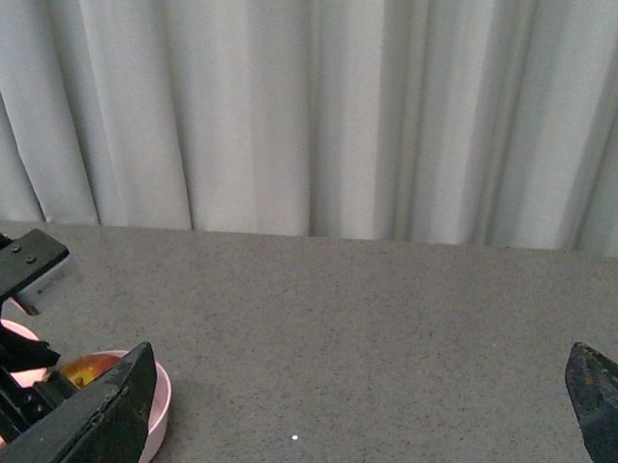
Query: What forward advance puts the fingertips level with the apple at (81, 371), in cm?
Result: The approach depth from the fingertips to the apple at (81, 371) is about 24.3cm.
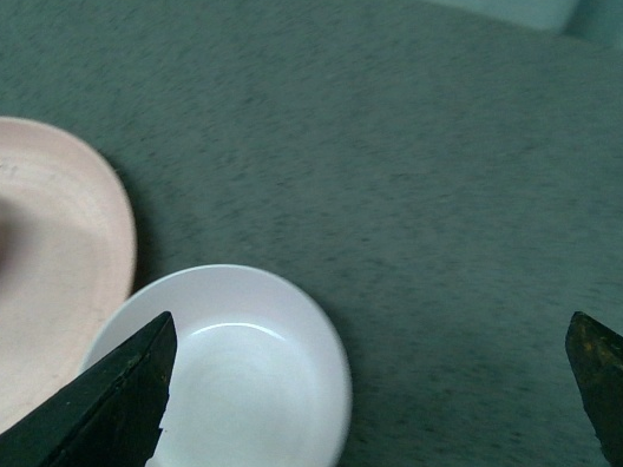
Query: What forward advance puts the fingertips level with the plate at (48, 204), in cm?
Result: The approach depth from the fingertips to the plate at (48, 204) is about 19.2cm.
